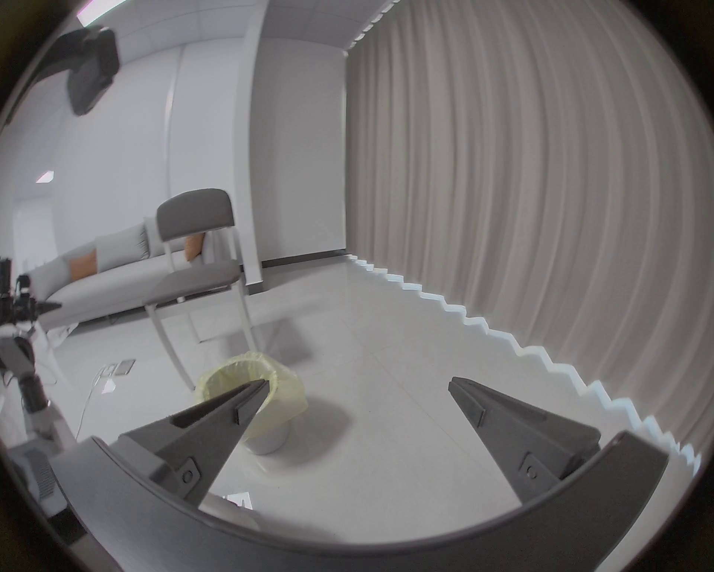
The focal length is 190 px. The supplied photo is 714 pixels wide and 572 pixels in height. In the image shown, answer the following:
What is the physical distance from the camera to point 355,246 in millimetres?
2345

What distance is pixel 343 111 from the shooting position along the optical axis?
190.6 centimetres

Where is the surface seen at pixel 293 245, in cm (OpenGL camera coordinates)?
(-77.4, 49.4, -224.3)

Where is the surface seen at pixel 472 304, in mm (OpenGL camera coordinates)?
(699, -108, -1067)

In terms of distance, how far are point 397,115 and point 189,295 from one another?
6.058ft

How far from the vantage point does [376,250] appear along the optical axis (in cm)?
189.4

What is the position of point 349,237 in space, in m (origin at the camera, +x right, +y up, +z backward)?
(-0.100, 0.639, -2.431)

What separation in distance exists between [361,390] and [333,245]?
6.725 ft

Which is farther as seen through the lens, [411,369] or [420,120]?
[420,120]

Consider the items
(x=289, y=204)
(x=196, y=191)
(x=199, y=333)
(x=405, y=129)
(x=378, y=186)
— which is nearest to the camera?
(x=196, y=191)

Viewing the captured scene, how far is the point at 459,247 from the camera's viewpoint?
1.098 m

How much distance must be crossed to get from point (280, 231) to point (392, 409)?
2114 millimetres

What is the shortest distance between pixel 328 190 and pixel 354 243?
73.2 cm

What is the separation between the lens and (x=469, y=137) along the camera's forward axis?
0.832 m

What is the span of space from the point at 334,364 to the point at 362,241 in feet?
5.163

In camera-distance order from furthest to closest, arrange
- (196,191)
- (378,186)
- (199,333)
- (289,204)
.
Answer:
(289,204)
(378,186)
(199,333)
(196,191)

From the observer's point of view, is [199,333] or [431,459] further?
[199,333]

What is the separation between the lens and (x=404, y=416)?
582 millimetres

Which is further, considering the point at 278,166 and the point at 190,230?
the point at 278,166

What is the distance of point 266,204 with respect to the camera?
1.937 metres

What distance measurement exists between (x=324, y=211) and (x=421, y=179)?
134.6cm

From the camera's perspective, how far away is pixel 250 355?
1.722 feet

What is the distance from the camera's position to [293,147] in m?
1.843
